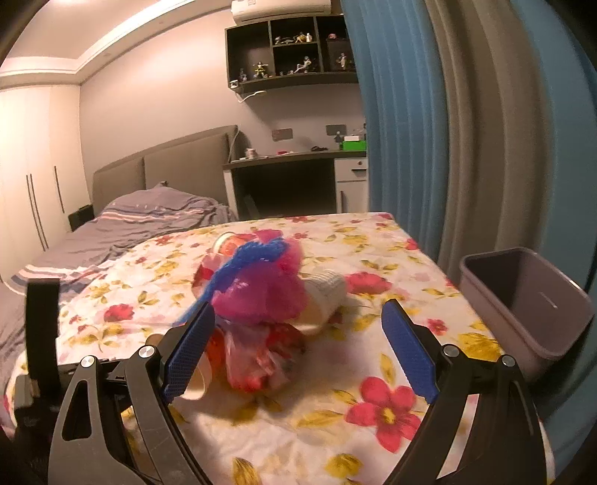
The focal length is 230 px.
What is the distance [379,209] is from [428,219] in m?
0.624

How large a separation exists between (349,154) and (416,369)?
4.603 feet

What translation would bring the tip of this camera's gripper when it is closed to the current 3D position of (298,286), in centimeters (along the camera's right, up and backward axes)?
(0.1, -0.4, -8.8)

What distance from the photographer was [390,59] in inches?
25.40

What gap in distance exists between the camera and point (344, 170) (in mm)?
1350

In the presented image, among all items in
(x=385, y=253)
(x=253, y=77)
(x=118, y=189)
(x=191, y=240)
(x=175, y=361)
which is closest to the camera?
(x=175, y=361)

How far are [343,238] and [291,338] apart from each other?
33.1 centimetres

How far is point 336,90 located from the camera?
1.602 m

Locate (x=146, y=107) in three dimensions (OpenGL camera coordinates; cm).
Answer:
(-148.9, 135.1, -161.8)

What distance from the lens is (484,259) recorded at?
28.8 centimetres

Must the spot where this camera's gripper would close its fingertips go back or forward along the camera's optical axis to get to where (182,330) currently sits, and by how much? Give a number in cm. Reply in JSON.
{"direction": "back", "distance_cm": 4.4}

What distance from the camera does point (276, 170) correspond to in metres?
1.598

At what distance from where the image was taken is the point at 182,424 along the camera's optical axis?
0.148 meters

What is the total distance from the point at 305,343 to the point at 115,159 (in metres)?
2.730

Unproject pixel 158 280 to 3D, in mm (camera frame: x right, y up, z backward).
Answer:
(-284, -74, -408)

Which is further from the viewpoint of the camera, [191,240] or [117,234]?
[117,234]

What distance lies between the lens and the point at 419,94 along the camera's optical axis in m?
0.522

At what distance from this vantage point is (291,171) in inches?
61.72

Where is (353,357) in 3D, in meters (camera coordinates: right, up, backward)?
(0.061, -0.121, -0.221)

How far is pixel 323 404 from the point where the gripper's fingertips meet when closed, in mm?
121

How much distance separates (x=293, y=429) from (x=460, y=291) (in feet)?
0.980

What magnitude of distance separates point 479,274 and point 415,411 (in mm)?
268

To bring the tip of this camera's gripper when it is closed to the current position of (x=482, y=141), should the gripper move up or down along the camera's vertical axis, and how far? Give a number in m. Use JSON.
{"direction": "up", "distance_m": 0.257}

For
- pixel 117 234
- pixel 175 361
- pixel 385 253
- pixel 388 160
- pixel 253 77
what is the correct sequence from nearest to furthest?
1. pixel 175 361
2. pixel 385 253
3. pixel 388 160
4. pixel 117 234
5. pixel 253 77

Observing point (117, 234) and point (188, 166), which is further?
point (188, 166)

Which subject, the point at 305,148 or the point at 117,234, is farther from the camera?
the point at 305,148

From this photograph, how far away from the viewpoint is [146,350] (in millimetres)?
68
